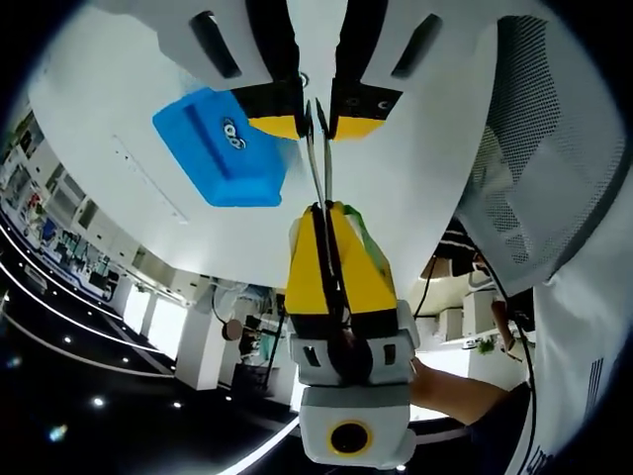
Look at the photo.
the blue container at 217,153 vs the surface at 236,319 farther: surface at 236,319
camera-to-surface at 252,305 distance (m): 2.2
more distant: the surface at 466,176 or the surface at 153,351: surface at 153,351
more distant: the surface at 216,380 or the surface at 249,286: surface at 216,380
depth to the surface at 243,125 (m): 0.2
